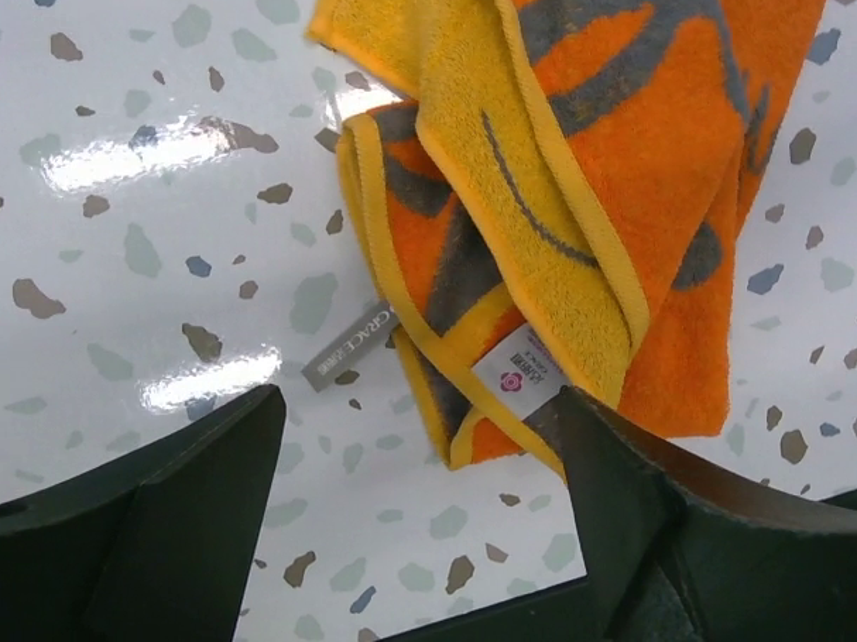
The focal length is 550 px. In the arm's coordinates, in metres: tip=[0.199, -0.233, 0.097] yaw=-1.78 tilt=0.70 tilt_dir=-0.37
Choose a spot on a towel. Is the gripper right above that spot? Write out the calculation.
Towel: at (516, 194)
Going straight down, the gripper lands at: (399, 335)
Offset right in the image ≈ 0.037 m
Offset up in the image ≈ 0.056 m
Image right, in the arm's axes = (cos(yaw), sin(yaw)) = (cos(-1.78), sin(-1.78)) = (-0.208, -0.978)
Image up, in the arm's axes = (-sin(yaw), cos(yaw)) = (0.978, -0.208)
Move = offset right × image right + offset up × image up = 0.037 × (-0.208, -0.978) + 0.056 × (0.978, -0.208) = (0.047, -0.048) m
New position = tip + move = (0.199, -0.233) + (0.047, -0.048) = (0.246, -0.281) m
Length of the move = √(0.047² + (-0.048)²) = 0.067 m
Lined up (within 0.02 m)? 0.067 ≥ 0.02, so no
